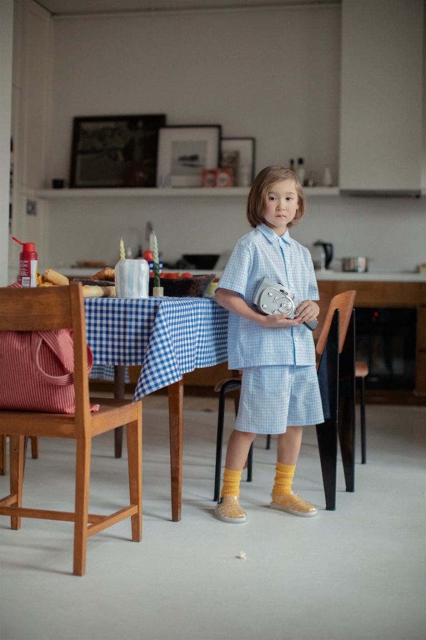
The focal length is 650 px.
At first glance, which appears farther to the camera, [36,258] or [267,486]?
[267,486]

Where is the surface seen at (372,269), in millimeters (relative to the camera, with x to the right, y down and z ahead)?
(1174, -369, 4754)

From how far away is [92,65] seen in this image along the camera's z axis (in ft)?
16.6

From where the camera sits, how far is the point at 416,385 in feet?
13.9

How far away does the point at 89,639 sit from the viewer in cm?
126

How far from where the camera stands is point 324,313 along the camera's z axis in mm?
2543

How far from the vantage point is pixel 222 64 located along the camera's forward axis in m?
4.90

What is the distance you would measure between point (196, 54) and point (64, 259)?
1.88 m

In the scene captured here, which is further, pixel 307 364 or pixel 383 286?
pixel 383 286

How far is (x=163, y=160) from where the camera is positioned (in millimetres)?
4906

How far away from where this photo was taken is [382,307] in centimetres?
426

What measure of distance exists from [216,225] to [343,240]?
0.97 meters

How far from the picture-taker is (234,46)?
4.88 m

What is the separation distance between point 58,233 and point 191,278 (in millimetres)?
3224

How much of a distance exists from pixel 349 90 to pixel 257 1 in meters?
1.01

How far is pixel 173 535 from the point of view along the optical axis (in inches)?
73.0

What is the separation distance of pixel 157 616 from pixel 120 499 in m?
0.84

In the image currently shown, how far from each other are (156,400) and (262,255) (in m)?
2.52

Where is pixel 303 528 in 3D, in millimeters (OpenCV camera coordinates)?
(270, 625, 1938)

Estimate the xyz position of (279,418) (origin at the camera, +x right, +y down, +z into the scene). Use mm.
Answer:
(200, 297, 1951)

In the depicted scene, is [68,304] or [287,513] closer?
[68,304]

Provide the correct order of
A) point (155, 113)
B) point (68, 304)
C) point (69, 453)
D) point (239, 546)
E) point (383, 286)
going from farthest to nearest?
1. point (155, 113)
2. point (383, 286)
3. point (69, 453)
4. point (239, 546)
5. point (68, 304)

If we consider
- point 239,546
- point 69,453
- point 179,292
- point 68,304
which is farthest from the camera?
point 69,453
